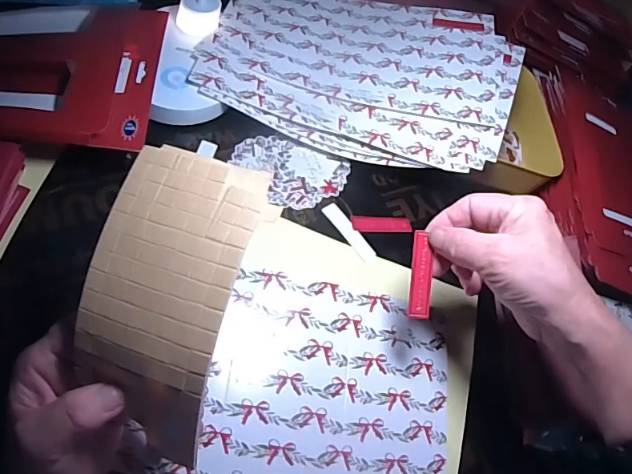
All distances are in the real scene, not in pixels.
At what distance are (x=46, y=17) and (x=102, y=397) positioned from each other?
41.7cm

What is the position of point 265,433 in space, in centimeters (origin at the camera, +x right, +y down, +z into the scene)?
(-3.6, 13.5, 31.7)

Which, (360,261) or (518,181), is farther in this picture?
(518,181)

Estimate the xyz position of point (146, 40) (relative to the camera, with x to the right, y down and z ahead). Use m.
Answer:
(-0.164, -0.184, 0.425)

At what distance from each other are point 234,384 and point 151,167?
0.165 m

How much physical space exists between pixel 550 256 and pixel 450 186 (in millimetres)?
228

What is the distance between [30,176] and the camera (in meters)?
0.356

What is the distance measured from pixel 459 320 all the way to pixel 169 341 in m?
0.279

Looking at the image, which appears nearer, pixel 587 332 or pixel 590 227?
pixel 587 332

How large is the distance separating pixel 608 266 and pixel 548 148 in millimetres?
155

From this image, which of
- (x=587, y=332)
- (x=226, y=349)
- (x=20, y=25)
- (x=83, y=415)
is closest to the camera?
(x=83, y=415)

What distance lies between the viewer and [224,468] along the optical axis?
0.297 m

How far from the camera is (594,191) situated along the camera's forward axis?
1.509 feet

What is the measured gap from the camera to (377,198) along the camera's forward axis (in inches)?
17.99

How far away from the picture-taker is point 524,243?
0.278m

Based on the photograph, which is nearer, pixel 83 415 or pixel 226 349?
pixel 83 415

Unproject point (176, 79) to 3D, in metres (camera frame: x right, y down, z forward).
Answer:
(-0.129, -0.142, 0.420)

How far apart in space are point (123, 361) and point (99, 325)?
20mm

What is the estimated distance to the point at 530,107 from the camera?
21.91 inches

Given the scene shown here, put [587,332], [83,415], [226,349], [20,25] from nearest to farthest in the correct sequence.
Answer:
[83,415], [587,332], [226,349], [20,25]

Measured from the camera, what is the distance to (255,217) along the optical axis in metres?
0.235

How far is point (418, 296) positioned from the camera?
12.91 inches

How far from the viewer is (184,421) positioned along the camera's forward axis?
0.217 metres
